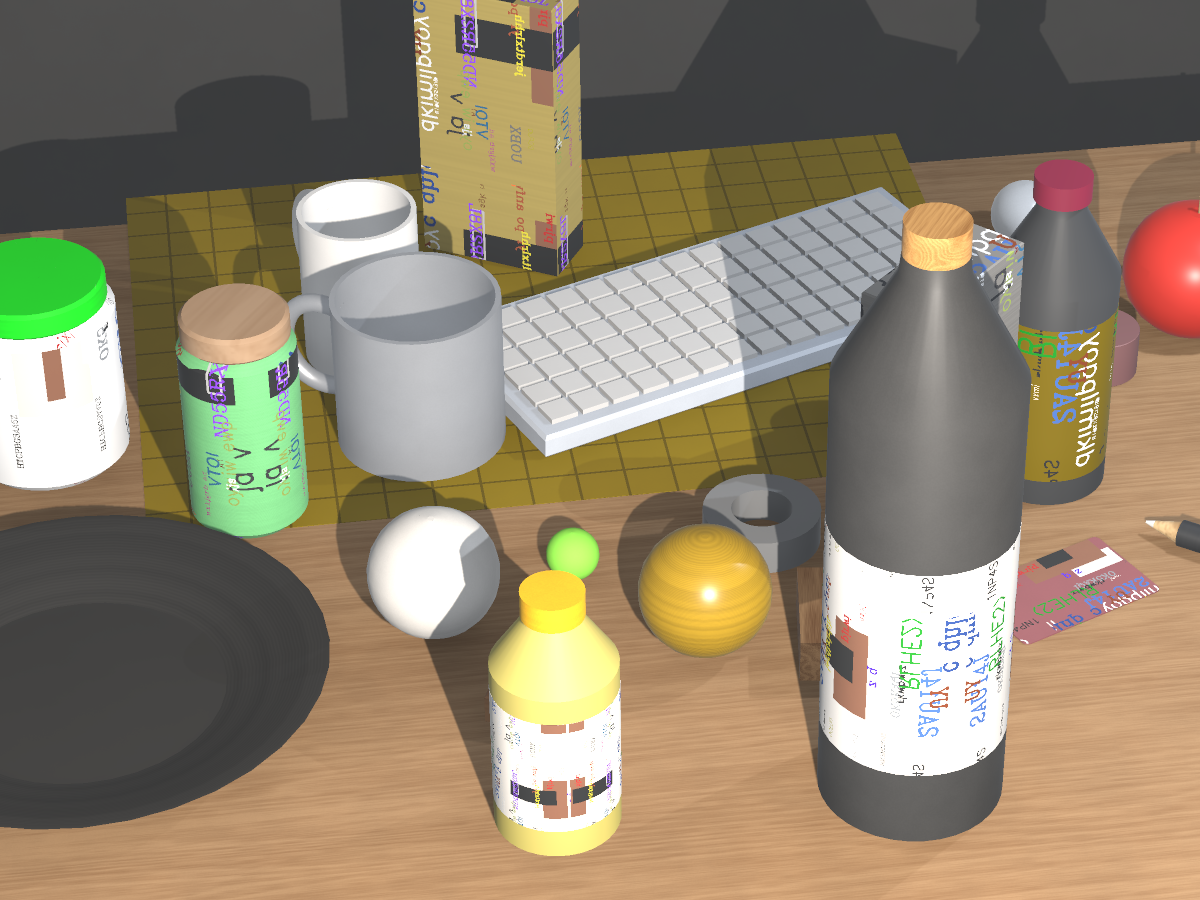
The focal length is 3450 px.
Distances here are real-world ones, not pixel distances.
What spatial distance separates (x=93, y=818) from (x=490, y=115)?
0.544m

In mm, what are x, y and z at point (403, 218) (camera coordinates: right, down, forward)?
(-109, -129, 1923)

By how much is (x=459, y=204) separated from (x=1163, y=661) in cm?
53.0

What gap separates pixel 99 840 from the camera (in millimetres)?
1615

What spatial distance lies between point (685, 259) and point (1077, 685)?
16.33 inches

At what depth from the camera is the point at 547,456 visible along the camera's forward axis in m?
1.862

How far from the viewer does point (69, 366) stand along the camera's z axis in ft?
5.902

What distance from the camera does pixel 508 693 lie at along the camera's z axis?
1.556m

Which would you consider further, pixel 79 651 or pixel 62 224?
pixel 62 224

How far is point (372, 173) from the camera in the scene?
241.2cm

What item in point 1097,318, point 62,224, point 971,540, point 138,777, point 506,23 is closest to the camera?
point 971,540

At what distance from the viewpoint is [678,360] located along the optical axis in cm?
190.7

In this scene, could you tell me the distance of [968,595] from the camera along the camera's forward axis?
5.013 feet

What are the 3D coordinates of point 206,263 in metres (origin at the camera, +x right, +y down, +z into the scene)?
(-0.231, -0.110, 2.028)

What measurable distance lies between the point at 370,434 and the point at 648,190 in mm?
330

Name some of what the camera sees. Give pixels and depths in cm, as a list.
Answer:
- bottle [1066, 334]: 175.9 cm
- jar [242, 410]: 175.2 cm

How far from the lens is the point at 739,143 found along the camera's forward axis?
2437 millimetres

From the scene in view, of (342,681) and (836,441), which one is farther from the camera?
(342,681)
